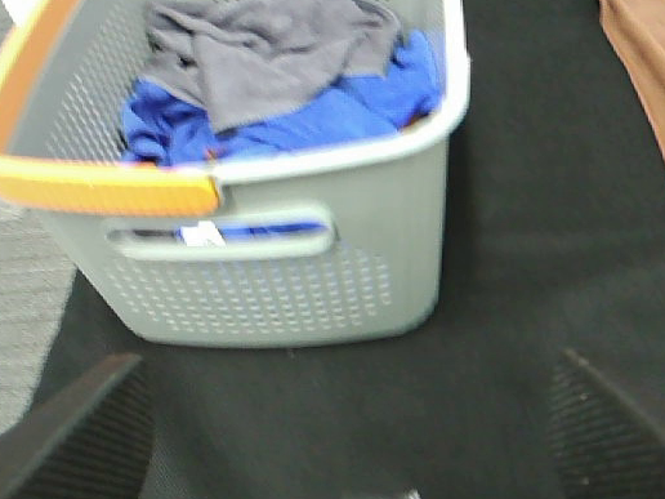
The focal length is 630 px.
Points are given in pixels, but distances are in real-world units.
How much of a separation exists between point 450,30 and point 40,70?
25.3cm

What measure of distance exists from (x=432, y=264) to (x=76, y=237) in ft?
0.67

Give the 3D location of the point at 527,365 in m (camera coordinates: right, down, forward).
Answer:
(0.127, 0.075, 0.414)

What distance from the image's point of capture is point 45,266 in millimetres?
1495

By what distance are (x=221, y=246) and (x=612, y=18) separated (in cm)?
50.2

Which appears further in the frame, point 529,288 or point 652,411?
point 529,288

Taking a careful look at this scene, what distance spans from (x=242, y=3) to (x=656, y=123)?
0.39 m

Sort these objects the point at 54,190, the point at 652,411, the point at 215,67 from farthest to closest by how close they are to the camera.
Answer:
the point at 215,67 → the point at 54,190 → the point at 652,411

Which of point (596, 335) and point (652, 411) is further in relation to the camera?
point (596, 335)

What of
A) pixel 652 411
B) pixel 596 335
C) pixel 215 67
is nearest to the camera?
pixel 652 411

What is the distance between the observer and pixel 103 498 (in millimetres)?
101

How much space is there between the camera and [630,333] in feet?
1.37

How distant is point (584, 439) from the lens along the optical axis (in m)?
0.11

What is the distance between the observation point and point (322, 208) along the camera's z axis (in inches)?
12.29

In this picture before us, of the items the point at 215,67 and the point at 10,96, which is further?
the point at 215,67

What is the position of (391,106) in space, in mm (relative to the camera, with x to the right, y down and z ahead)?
(49, -120, 529)

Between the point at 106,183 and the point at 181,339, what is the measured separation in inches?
6.80

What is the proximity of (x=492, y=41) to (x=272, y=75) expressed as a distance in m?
0.24

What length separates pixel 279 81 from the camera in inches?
20.89

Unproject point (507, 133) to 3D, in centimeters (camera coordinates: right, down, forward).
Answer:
(15.2, -10.1, 54.9)

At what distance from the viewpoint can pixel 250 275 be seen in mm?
363

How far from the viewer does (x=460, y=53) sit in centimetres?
33.2

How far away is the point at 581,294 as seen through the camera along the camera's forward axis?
1.448 feet
